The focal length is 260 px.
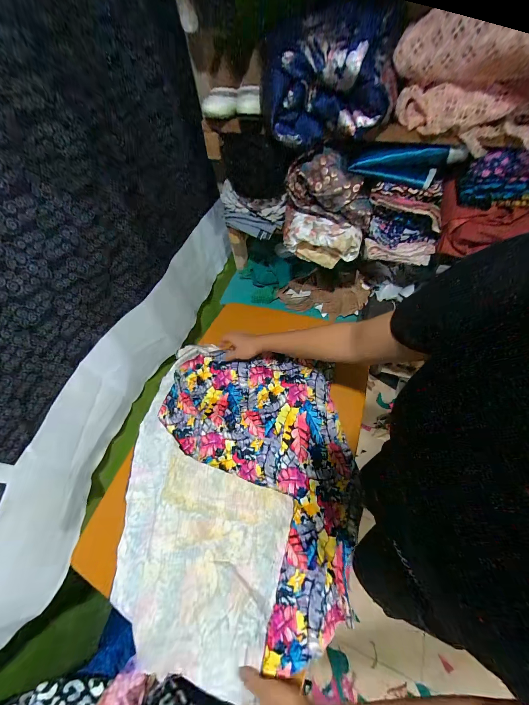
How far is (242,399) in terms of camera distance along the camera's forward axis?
0.599m

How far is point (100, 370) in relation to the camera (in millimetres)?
664

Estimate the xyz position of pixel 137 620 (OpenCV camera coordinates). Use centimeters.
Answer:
(-21.6, 45.4, 42.6)

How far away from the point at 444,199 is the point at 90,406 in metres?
1.003

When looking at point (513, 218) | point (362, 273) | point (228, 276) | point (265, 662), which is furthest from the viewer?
point (228, 276)

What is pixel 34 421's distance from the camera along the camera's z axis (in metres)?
0.491

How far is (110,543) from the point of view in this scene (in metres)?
0.546

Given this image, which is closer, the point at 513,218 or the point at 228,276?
the point at 513,218

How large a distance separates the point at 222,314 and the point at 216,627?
702 mm

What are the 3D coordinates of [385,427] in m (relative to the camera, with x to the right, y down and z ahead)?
(0.608, 0.385, 1.302)

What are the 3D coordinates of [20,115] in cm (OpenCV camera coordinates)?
(-35.1, -34.0, 38.6)

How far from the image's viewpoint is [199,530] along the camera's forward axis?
49.6 cm

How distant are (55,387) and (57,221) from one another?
0.316 m

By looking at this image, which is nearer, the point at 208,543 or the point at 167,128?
the point at 208,543

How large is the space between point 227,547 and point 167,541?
116 mm

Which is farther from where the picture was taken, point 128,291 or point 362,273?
point 362,273

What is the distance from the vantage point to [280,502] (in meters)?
0.482

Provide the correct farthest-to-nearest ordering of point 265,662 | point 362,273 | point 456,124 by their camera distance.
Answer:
point 362,273 > point 456,124 > point 265,662

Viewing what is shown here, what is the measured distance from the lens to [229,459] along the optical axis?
0.541 metres

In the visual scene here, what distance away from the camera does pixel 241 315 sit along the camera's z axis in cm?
84.4

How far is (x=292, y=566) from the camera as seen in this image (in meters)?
0.437

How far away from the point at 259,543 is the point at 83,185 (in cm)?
72.8

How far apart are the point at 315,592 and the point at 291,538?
8.5 centimetres
